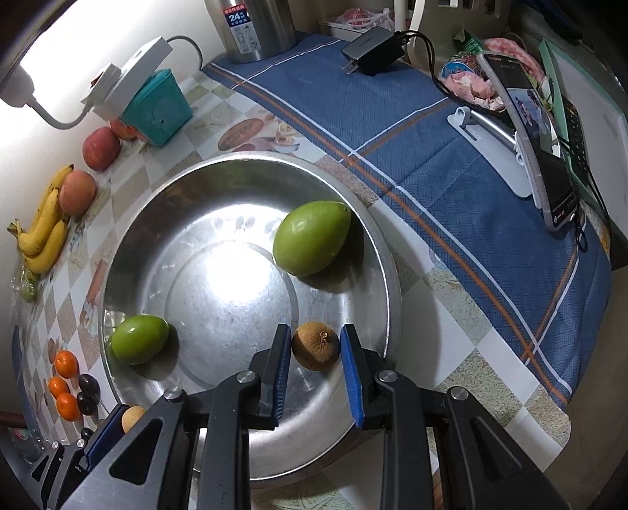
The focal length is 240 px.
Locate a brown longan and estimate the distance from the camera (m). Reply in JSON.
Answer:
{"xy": [314, 345], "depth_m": 0.115}

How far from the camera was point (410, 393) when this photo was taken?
6.7cm

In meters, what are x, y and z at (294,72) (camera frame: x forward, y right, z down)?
(0.240, -0.024, -0.262)

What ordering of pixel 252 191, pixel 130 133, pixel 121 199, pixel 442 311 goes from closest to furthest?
pixel 442 311 < pixel 252 191 < pixel 121 199 < pixel 130 133

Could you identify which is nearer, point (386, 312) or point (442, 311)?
point (386, 312)

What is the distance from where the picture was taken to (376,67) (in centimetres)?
20.9

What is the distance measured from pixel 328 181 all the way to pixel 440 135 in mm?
137

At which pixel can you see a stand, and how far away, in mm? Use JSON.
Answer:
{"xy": [498, 159], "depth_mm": 160}

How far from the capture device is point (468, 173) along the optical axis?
163 millimetres

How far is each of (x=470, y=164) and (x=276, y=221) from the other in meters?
0.177

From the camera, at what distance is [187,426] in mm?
60

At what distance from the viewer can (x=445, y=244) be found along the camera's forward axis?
0.150 m

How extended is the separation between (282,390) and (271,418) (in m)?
0.017

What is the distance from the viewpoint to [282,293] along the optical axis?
0.526ft

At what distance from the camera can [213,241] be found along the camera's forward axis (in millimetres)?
180

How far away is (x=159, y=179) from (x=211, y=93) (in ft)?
0.529

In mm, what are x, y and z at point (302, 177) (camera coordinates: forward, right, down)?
(150, -7, -61)

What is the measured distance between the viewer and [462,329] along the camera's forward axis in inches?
5.22

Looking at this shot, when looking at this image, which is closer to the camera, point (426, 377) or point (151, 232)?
point (426, 377)

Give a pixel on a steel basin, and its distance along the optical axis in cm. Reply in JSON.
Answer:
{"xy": [165, 195], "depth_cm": 16.9}
